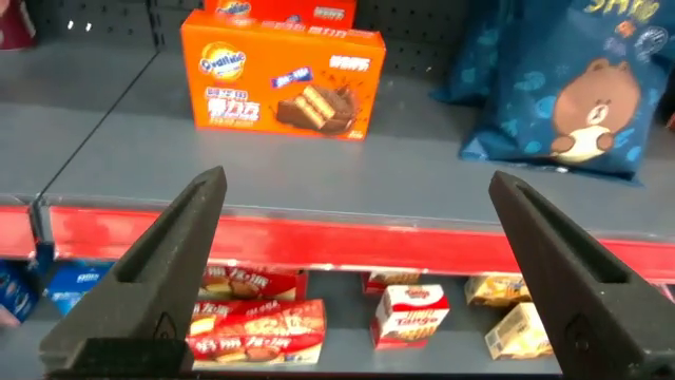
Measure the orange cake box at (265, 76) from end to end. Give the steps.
Real span ≈ 17.1 cm
Edges: (186, 67), (376, 90)
Span in the image = √((376 - 186)² + (90 - 67)²) = 191 px
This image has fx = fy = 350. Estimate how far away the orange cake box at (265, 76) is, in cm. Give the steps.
Distance from the camera = focal length · real span / span in the image = 350 · 17.1 / 191 = 31.3 cm
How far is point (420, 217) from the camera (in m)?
0.284
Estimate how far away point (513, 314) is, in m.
0.575
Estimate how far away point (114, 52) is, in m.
0.437
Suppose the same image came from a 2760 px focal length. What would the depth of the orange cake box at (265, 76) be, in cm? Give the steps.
Distance from the camera = focal length · real span / span in the image = 2760 · 17.1 / 191 = 247.1 cm
